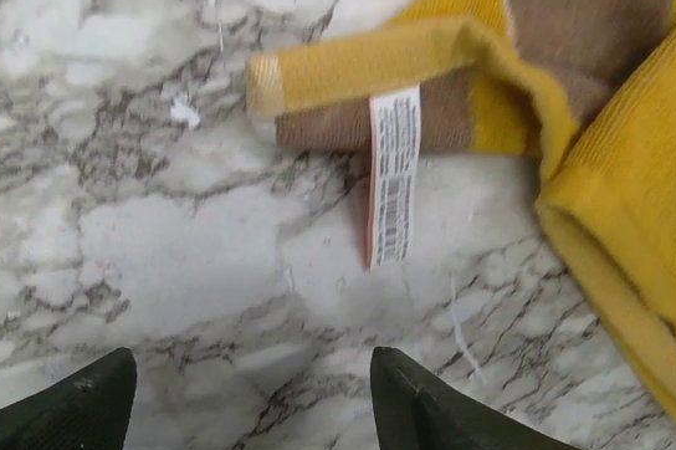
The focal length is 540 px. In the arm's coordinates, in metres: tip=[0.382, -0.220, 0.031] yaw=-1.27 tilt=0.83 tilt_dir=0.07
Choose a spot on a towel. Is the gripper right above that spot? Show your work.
Towel: at (630, 83)
Where the gripper would land: (240, 349)
Error right in the image ≈ 0.112 m
Error up in the image ≈ 0.080 m
Image right, in the arm's axes = (cos(yaw), sin(yaw)) = (cos(-1.27), sin(-1.27)) = (0.296, -0.955)
Image up, in the arm's axes = (-sin(yaw), cos(yaw)) = (0.955, 0.296)
Move = error right · image right + error up · image up = 0.112 · (0.296, -0.955) + 0.080 · (0.955, 0.296) = (0.110, -0.083) m
Goal = tip + move = (0.382, -0.220) + (0.110, -0.083) = (0.492, -0.303) m
Length of the move = √(0.110² + (-0.083)²) = 0.138 m
Lined up (within 0.02 m)? 0.138 ≥ 0.02, so no
